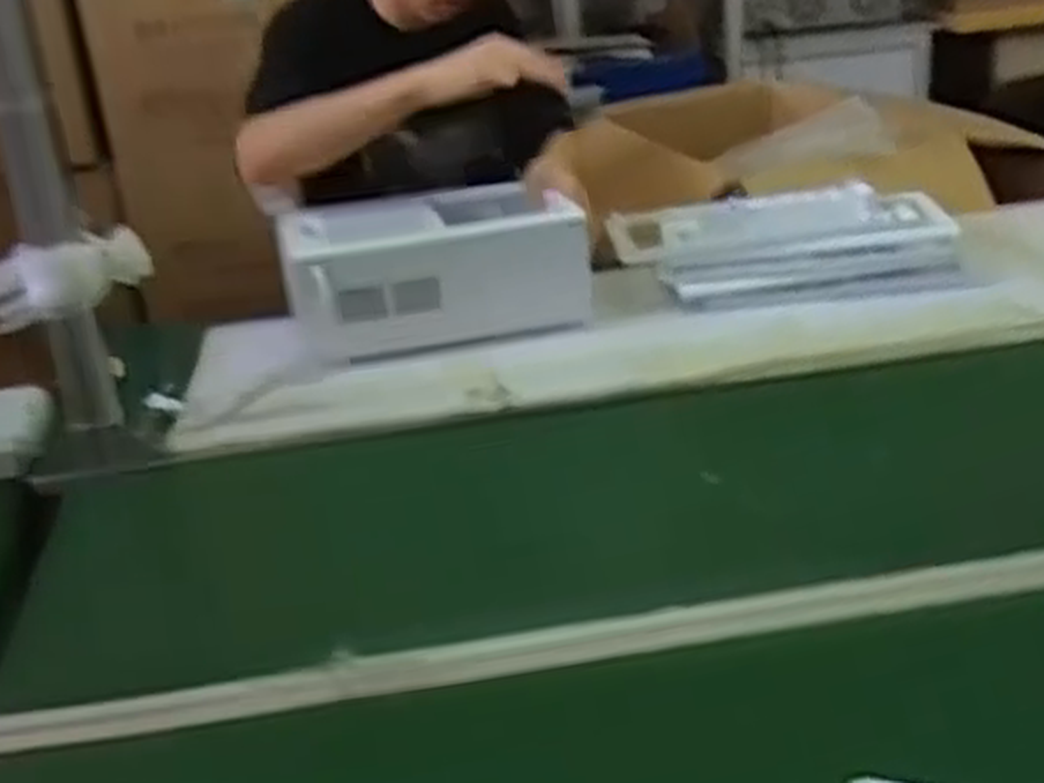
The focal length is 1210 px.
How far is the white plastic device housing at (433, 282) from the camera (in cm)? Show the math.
Edges: (285, 290), (588, 240)
Physical size ≈ 37.4 cm
Size in the image = sqrt((588 - 285)^2 + (290 - 240)^2) = 307 px
Distance from the camera = focal length * physical size / size in the image = 1210 * 37.4 / 307 = 147.4 cm
